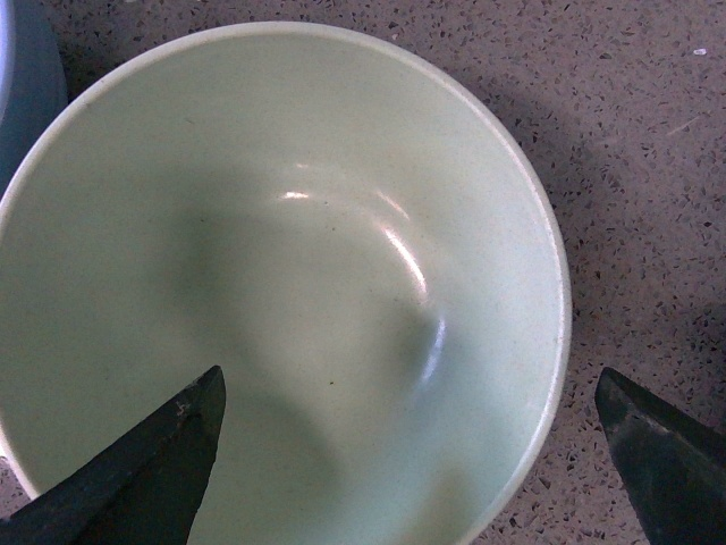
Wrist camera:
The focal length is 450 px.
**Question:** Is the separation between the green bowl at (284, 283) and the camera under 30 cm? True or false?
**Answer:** true

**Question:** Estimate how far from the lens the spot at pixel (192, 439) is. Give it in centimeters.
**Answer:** The spot at pixel (192, 439) sits about 8.4 cm away.

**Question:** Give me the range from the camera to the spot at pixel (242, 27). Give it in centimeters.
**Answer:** It's 10.0 cm away.

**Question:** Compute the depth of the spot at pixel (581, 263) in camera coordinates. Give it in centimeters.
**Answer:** It's about 16.0 cm away.

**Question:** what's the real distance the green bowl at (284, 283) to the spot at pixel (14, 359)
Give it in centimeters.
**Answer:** ~7.7 cm

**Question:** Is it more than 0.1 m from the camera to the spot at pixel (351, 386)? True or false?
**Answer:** true

